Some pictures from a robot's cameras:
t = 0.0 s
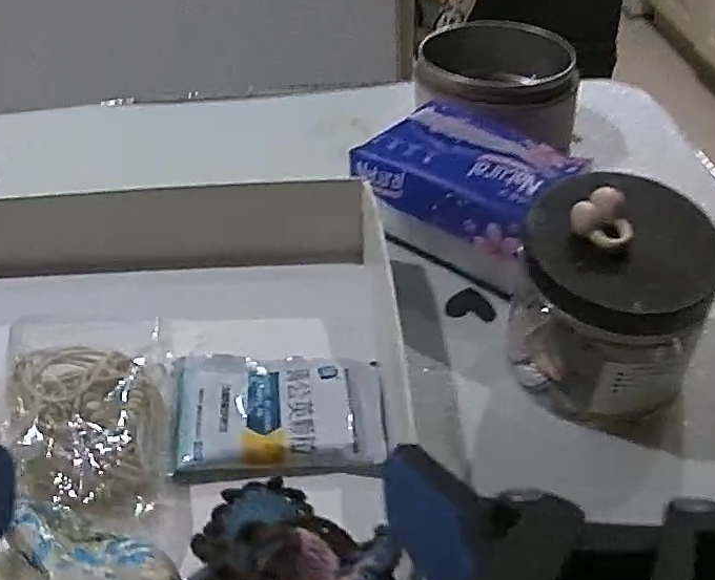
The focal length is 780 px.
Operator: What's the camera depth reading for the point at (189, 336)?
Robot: approx. 407 millimetres
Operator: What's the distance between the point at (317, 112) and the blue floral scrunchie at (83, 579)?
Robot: approx. 417 millimetres
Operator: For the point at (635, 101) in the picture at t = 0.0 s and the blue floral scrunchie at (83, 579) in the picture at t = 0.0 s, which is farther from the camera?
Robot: the point at (635, 101) in the picture at t = 0.0 s
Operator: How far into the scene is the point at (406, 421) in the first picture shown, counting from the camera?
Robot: approx. 309 millimetres
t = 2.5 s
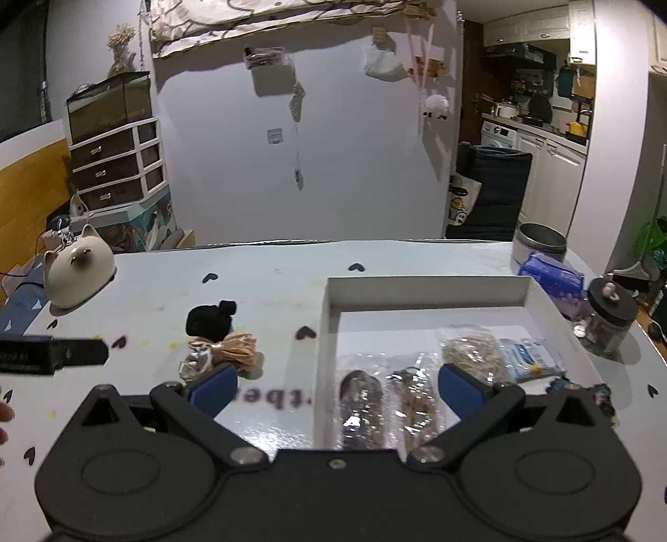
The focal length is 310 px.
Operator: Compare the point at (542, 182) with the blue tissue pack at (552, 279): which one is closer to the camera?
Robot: the blue tissue pack at (552, 279)
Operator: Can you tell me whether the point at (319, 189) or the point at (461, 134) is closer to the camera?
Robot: the point at (319, 189)
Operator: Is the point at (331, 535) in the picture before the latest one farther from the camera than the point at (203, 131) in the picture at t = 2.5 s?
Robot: nope
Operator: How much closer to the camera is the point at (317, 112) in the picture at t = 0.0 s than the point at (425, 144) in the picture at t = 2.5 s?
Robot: 479 millimetres
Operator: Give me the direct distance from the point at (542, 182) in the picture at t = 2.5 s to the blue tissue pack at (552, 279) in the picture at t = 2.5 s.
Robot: approx. 2060 millimetres
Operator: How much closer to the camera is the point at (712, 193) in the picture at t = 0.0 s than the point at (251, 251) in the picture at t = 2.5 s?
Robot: 93 millimetres
